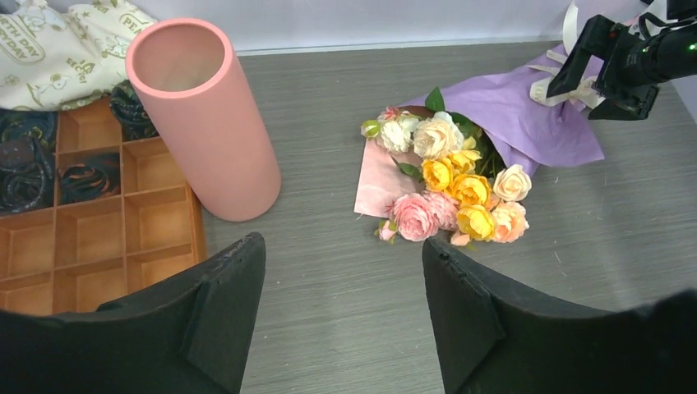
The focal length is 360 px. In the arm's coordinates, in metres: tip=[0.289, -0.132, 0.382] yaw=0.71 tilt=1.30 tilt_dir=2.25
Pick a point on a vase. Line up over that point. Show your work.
Vase: pixel (210, 123)
Where the gripper would land: (319, 324)
Error right in the picture ≈ -0.108 m
Error up in the picture ≈ 0.147 m
Picture right, in the arm's axes = (cos(yaw), sin(yaw)) = (cos(0.71), sin(0.71)) = (0.758, 0.652)
Picture up, in the arm's axes = (-sin(yaw), cos(yaw)) = (-0.652, 0.758)
Move = error right × picture right + error up × picture up = -0.108 × (0.758, 0.652) + 0.147 × (-0.652, 0.758) = (-0.178, 0.041) m
New position = tip + move = (0.289, -0.132) + (-0.178, 0.041) = (0.111, -0.091) m
Length of the move = √((-0.178)² + 0.041²) = 0.183 m
Lined up before moving (within 0.02 m)? 0.183 ≥ 0.02, so no
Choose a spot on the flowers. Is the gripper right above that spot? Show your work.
Flowers: pixel (452, 185)
Where the gripper would land: (319, 324)
Error right in the picture ≈ 0.177 m
Error up in the picture ≈ 0.179 m
Picture right, in the arm's axes = (cos(yaw), sin(yaw)) = (cos(0.71), sin(0.71)) = (0.758, 0.652)
Picture up, in the arm's axes = (-sin(yaw), cos(yaw)) = (-0.652, 0.758)
Move = error right × picture right + error up × picture up = 0.177 × (0.758, 0.652) + 0.179 × (-0.652, 0.758) = (0.017, 0.251) m
New position = tip + move = (0.289, -0.132) + (0.017, 0.251) = (0.306, 0.119) m
Length of the move = √(0.017² + 0.251²) = 0.252 m
Lined up (within 0.02 m)? 0.252 ≥ 0.02, so no
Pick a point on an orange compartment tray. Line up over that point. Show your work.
Orange compartment tray: pixel (156, 222)
Where the gripper would land: (319, 324)
Error right in the picture ≈ -0.239 m
Error up in the picture ≈ 0.137 m
Picture right, in the arm's axes = (cos(yaw), sin(yaw)) = (cos(0.71), sin(0.71)) = (0.758, 0.652)
Picture up, in the arm's axes = (-sin(yaw), cos(yaw)) = (-0.652, 0.758)
Move = error right × picture right + error up × picture up = -0.239 × (0.758, 0.652) + 0.137 × (-0.652, 0.758) = (-0.270, -0.052) m
New position = tip + move = (0.289, -0.132) + (-0.270, -0.052) = (0.019, -0.184) m
Length of the move = √((-0.270)² + (-0.052)²) = 0.275 m
Lined up before moving (within 0.02 m)? 0.275 ≥ 0.02, so no
